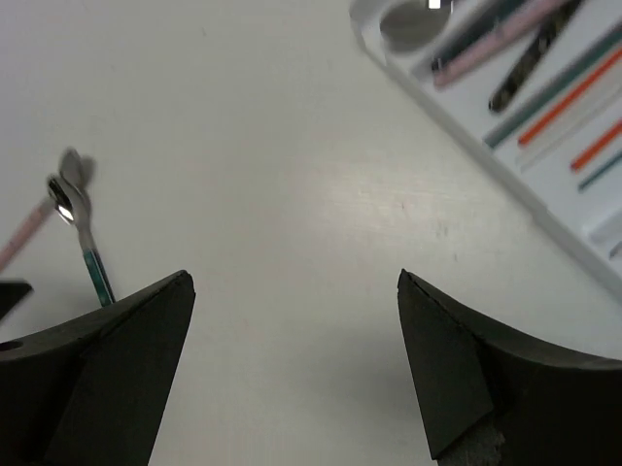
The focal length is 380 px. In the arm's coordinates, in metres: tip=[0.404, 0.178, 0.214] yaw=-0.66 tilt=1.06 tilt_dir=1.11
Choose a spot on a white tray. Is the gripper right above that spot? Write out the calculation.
White tray: pixel (570, 214)
Going straight down, the gripper lands at: (378, 287)
Error right in the image ≈ 0.149 m
Error up in the image ≈ 0.056 m
Image right, in the arm's axes = (cos(yaw), sin(yaw)) = (cos(-0.66), sin(-0.66)) = (0.790, -0.613)
Image up, in the arm's axes = (-sin(yaw), cos(yaw)) = (0.613, 0.790)
Move = error right * image right + error up * image up = 0.149 * (0.790, -0.613) + 0.056 * (0.613, 0.790) = (0.152, -0.047) m
Goal = tip + move = (0.404, 0.178) + (0.152, -0.047) = (0.556, 0.131) m
Length of the move = sqrt(0.152^2 + (-0.047)^2) = 0.159 m
Lined up (within 0.02 m)? 0.159 >= 0.02, so no
